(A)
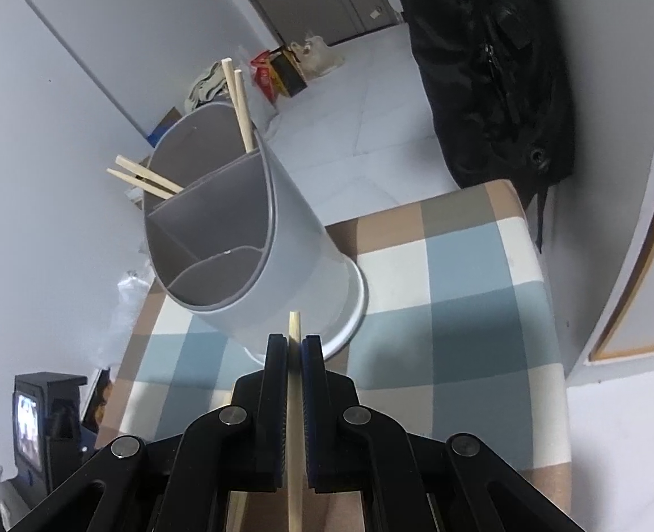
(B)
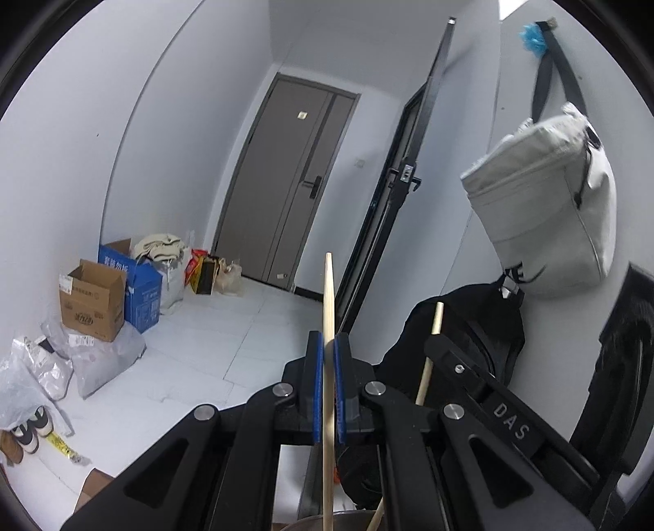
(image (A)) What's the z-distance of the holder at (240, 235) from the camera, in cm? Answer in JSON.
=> {"estimate_cm": 24.6}
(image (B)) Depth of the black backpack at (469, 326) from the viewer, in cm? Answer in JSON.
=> {"estimate_cm": 30.0}
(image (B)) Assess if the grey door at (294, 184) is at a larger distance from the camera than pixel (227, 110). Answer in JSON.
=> {"estimate": true}
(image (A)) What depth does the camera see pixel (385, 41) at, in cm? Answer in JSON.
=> {"estimate_cm": 178.5}
